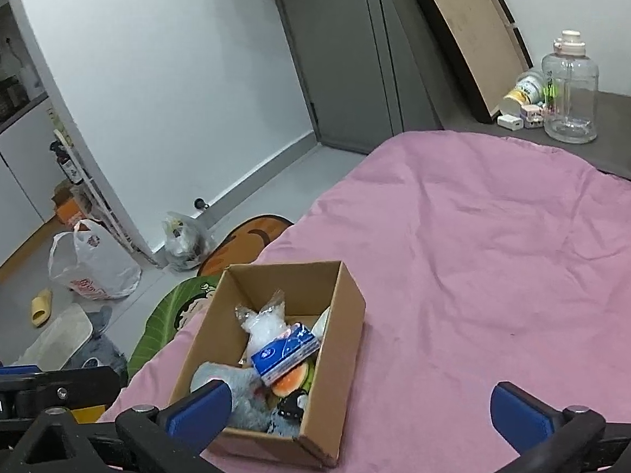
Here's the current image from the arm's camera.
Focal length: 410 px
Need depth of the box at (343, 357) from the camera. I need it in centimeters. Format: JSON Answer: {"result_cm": 39}
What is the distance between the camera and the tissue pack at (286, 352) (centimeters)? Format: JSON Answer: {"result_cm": 41}
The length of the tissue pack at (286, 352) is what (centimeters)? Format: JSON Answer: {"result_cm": 7}
